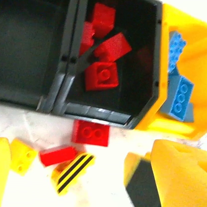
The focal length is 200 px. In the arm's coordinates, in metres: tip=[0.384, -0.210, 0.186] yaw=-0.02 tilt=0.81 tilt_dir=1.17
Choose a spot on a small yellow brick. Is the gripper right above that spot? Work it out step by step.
Small yellow brick: at (22, 154)
Spot straight below the gripper: (32, 137)
Error right in the picture ≈ -0.015 m
Error up in the picture ≈ -0.018 m
Picture right, in the arm's axes = (cos(yaw), sin(yaw)) = (cos(-0.02), sin(-0.02)) = (1.000, -0.020)
Picture up, in the arm's axes = (-sin(yaw), cos(yaw)) = (0.020, 1.000)
Move = error right × picture right + error up × picture up = -0.015 × (1.000, -0.020) + (-0.018) × (0.020, 1.000) = (-0.015, -0.018) m
Target = tip + move = (0.384, -0.210) + (-0.015, -0.018) = (0.369, -0.228) m
Distance to move = √((-0.015)² + (-0.018)²) = 0.023 m
Lined up (within 0.02 m)? 0.023 ≥ 0.02, so no
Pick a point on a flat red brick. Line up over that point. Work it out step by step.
Flat red brick: at (57, 155)
Spot straight below the gripper: (32, 137)
Error right in the picture ≈ 0.026 m
Error up in the picture ≈ -0.019 m
Picture right, in the arm's axes = (cos(yaw), sin(yaw)) = (cos(-0.02), sin(-0.02)) = (1.000, -0.020)
Picture up, in the arm's axes = (-sin(yaw), cos(yaw)) = (0.020, 1.000)
Move = error right × picture right + error up × picture up = 0.026 × (1.000, -0.020) + (-0.019) × (0.020, 1.000) = (0.026, -0.020) m
Target = tip + move = (0.384, -0.210) + (0.026, -0.020) = (0.410, -0.230) m
Distance to move = √(0.026² + (-0.020)²) = 0.033 m
Already lined up (within 0.02 m)? 0.033 ≥ 0.02, so no
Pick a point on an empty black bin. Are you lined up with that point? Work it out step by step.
Empty black bin: at (10, 35)
Spot straight below the gripper: (32, 137)
Error right in the picture ≈ -0.040 m
Error up in the picture ≈ 0.137 m
Picture right, in the arm's axes = (cos(yaw), sin(yaw)) = (cos(-0.02), sin(-0.02)) = (1.000, -0.020)
Picture up, in the arm's axes = (-sin(yaw), cos(yaw)) = (0.020, 1.000)
Move = error right × picture right + error up × picture up = -0.040 × (1.000, -0.020) + 0.137 × (0.020, 1.000) = (-0.037, 0.138) m
Target = tip + move = (0.384, -0.210) + (-0.037, 0.138) = (0.347, -0.072) m
Distance to move = √((-0.037)² + 0.138²) = 0.143 m
Lined up (within 0.02 m)? 0.143 ≥ 0.02, so no
